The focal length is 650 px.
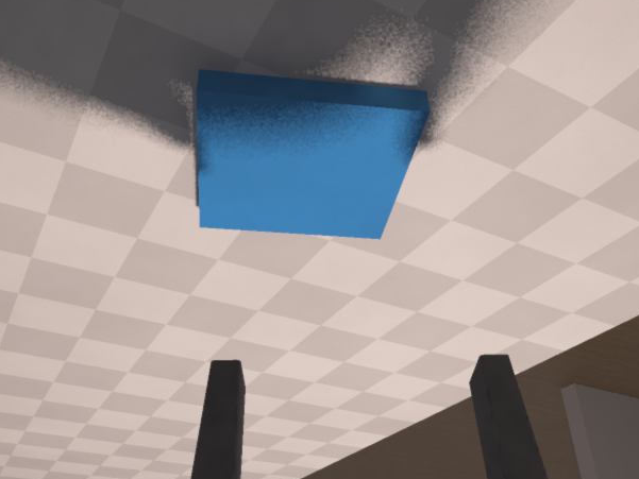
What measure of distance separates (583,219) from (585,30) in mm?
70

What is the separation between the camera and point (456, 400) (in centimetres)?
31.2

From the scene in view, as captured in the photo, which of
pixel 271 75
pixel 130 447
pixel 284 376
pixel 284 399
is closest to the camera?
pixel 271 75

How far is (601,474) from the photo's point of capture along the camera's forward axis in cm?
259.6

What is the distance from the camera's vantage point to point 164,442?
360 millimetres

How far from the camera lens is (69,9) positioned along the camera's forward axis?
12.6 centimetres

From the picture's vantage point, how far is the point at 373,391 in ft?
0.98

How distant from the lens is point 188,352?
0.26 metres

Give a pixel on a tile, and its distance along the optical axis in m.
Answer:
[303, 153], 0.152 m

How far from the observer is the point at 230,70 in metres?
0.14

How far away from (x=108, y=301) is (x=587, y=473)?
9.245 ft

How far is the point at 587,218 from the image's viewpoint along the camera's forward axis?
187 mm

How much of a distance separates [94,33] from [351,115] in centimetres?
5.5

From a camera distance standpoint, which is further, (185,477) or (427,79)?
(185,477)

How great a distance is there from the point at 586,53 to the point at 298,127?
0.06 m

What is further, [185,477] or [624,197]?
[185,477]

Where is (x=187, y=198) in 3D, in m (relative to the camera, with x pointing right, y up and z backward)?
(-0.036, 0.011, -0.176)

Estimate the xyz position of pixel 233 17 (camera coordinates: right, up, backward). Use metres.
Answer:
(-0.017, 0.044, -0.128)
